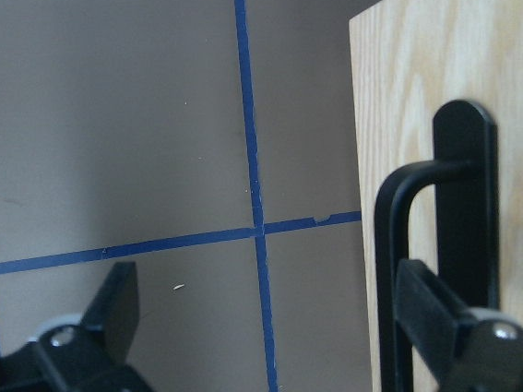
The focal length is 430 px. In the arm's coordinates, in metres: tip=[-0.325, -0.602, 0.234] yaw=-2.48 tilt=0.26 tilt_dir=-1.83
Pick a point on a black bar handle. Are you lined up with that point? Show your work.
Black bar handle: at (465, 180)
Going straight down, the gripper lands at: (200, 198)
Gap right in the picture ≈ 0.097 m
Gap up in the picture ≈ 0.030 m
Picture right, in the arm's axes = (cos(yaw), sin(yaw)) = (cos(-2.48), sin(-2.48)) = (-0.789, -0.614)
Picture up, in the arm's axes = (-sin(yaw), cos(yaw)) = (0.614, -0.789)
Move = gap right · picture right + gap up · picture up = 0.097 · (-0.789, -0.614) + 0.030 · (0.614, -0.789) = (-0.058, -0.083) m
New position = tip + move = (-0.325, -0.602) + (-0.058, -0.083) = (-0.383, -0.685) m
Length of the move = √((-0.058)² + (-0.083)²) = 0.101 m
Lined up (within 0.02 m)? 0.101 ≥ 0.02, so no
